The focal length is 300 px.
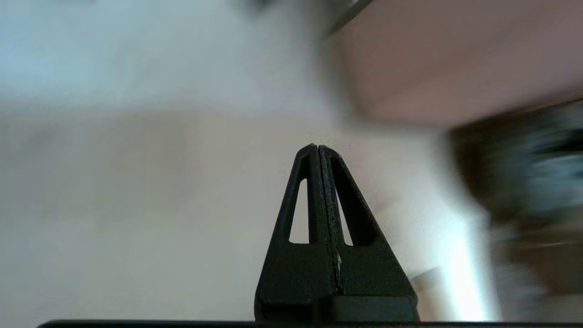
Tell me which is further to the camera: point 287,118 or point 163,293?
point 287,118

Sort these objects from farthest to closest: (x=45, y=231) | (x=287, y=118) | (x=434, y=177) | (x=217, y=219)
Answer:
(x=434, y=177)
(x=287, y=118)
(x=217, y=219)
(x=45, y=231)

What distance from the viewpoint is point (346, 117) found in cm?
74.3

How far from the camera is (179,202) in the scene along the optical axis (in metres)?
0.422

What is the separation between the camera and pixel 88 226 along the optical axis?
347 mm

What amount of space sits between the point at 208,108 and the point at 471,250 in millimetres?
908

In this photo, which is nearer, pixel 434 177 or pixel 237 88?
pixel 237 88

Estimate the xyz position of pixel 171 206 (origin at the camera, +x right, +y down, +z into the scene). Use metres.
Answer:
(-0.169, 0.053, 0.413)

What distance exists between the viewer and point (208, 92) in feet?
1.697

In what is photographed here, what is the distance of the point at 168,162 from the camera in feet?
1.414

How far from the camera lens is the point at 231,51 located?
584mm

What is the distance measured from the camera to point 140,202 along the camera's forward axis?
0.390 meters

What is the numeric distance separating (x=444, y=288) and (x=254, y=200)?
0.589 m

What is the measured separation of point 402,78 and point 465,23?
161 millimetres

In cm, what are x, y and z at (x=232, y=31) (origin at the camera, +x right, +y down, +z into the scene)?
(-12.1, -28.1, 60.5)

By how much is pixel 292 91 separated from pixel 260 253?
14.13 inches

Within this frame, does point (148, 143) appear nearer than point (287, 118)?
Yes

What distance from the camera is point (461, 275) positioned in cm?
84.2

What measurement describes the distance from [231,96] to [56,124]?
269 mm

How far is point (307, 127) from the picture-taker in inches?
25.31

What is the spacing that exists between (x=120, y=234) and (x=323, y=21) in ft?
2.150

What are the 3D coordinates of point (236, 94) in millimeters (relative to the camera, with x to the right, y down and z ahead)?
(-104, -139, 553)

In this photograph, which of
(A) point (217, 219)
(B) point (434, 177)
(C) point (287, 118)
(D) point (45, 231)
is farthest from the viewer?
(B) point (434, 177)
